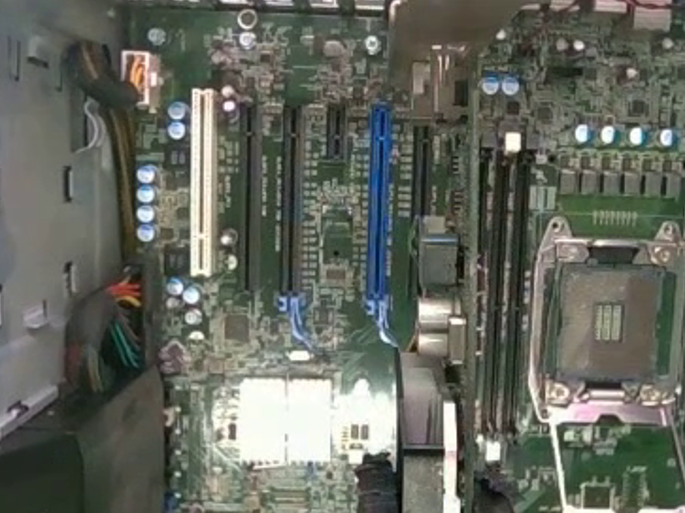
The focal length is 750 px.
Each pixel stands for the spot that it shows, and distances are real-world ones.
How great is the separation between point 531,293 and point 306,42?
0.527 ft

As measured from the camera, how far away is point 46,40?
0.28 m

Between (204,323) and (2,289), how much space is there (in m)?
0.12

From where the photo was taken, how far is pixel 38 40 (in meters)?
0.27

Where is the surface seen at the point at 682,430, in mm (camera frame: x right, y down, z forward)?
(171, 88, 361)

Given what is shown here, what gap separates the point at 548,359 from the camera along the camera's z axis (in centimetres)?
36.0

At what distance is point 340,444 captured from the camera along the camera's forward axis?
1.208 feet

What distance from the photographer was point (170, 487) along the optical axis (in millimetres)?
374

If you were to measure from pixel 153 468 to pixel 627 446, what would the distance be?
0.753 feet

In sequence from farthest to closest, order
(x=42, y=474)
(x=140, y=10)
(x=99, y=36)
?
(x=140, y=10), (x=99, y=36), (x=42, y=474)

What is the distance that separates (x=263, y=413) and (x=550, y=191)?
17.6cm

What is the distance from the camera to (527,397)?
1.191ft

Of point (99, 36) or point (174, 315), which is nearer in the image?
point (99, 36)

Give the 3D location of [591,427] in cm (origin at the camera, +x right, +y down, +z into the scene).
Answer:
(12.5, 8.6, 36.3)

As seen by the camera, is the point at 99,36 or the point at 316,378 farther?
the point at 316,378

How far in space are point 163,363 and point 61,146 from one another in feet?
0.39

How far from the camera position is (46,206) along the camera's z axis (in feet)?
0.93

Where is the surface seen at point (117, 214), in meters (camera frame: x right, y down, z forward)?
(-0.104, -0.020, 0.356)

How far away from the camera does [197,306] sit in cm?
36.3

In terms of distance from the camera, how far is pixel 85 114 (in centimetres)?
31.4

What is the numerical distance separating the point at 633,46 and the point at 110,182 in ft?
0.83

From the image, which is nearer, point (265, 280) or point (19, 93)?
point (19, 93)

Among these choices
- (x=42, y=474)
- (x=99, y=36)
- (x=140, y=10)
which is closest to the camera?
(x=42, y=474)
